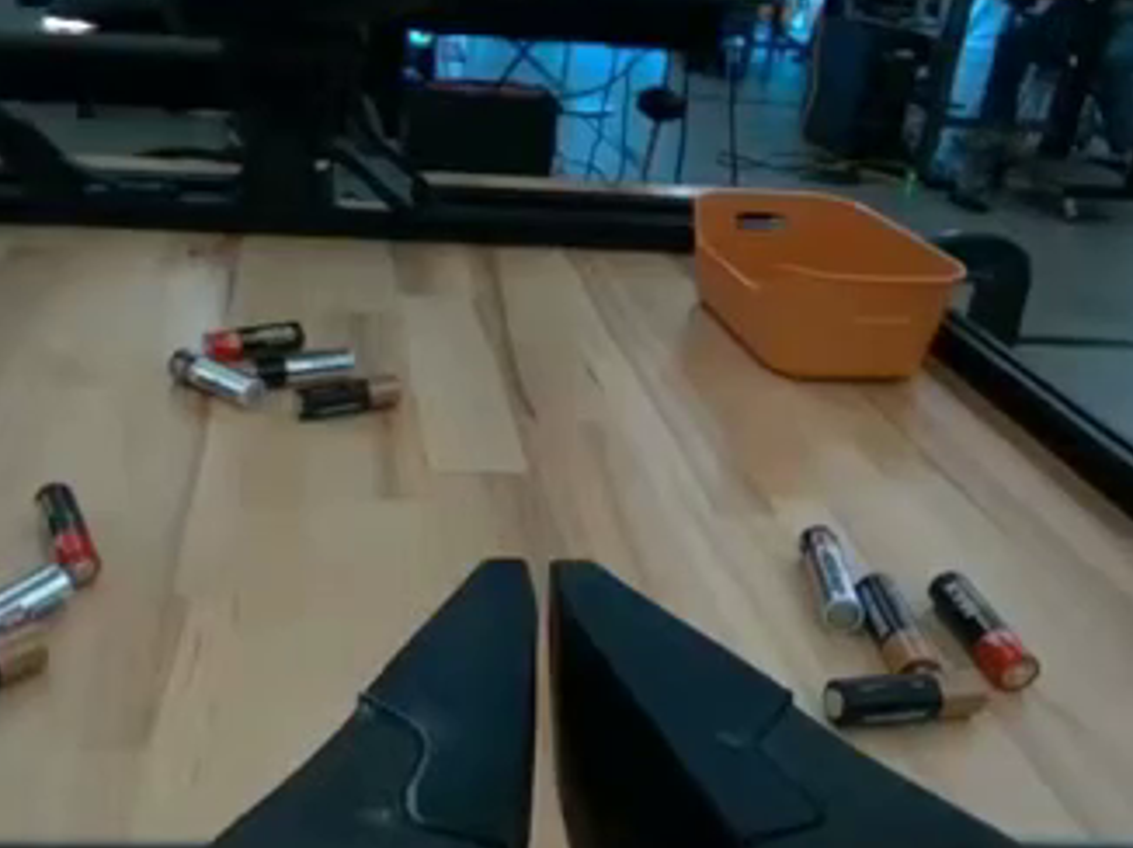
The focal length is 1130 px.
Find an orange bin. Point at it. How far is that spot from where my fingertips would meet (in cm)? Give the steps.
Where the fingertips would meet: pixel (529, 609), depth ≈ 10.9 cm
Orange bin: pixel (821, 283), depth ≈ 54.7 cm
Ahead = object depth - fingertip depth = 54.7 - 10.9 = 43.8 cm
Right of the fingertips ≈ 18.5 cm
Down from the fingertips ≈ -8.3 cm
Distance = sqrt(ahead^2 + right^2 + down^2) = sqrt(43.8^2 + 18.5^2 + (-8.3)^2) = 48.3 cm
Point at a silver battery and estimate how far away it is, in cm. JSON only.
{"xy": [821, 550], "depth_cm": 40.5}
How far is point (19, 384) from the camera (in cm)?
50.8
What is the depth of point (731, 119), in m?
4.743
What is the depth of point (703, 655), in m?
0.083
